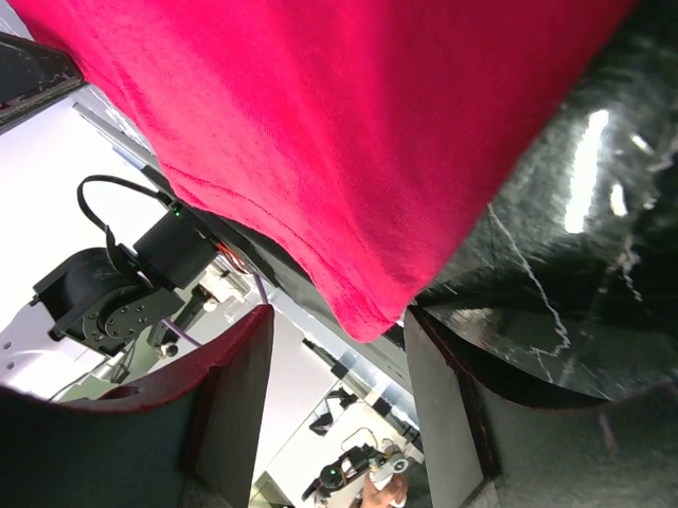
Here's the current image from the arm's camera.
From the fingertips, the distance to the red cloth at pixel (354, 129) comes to 8.8 cm.
